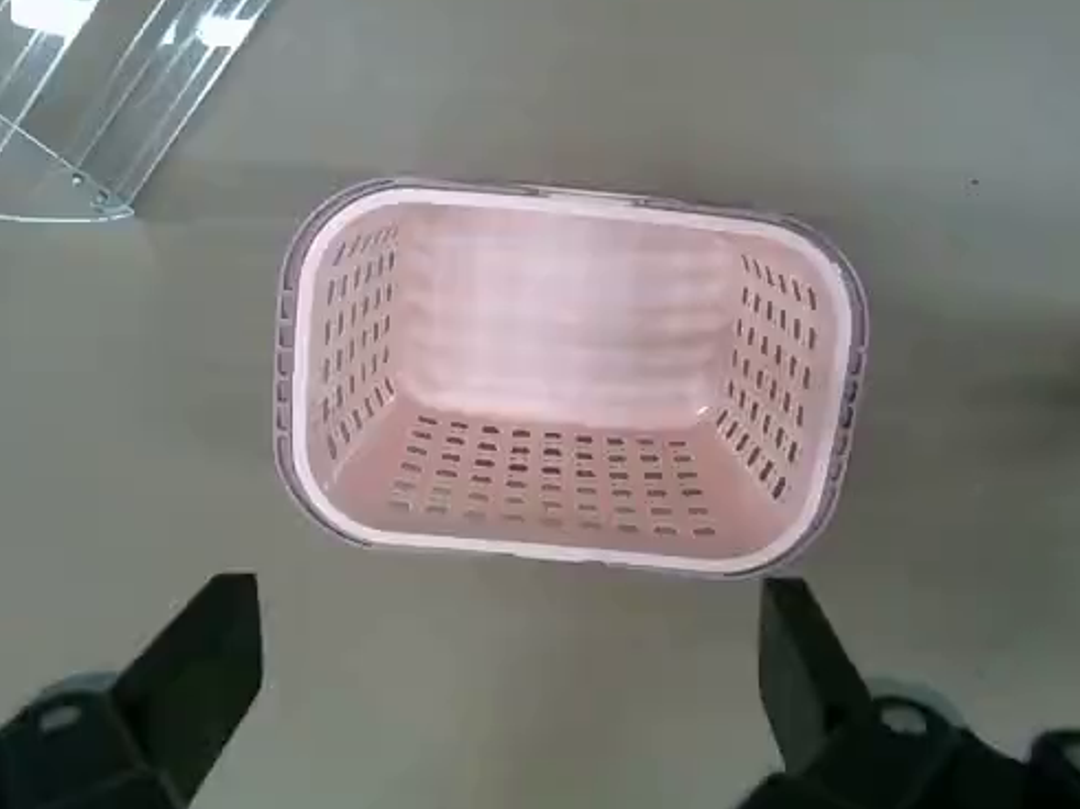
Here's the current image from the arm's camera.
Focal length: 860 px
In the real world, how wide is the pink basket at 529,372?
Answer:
Close to 19.7 cm.
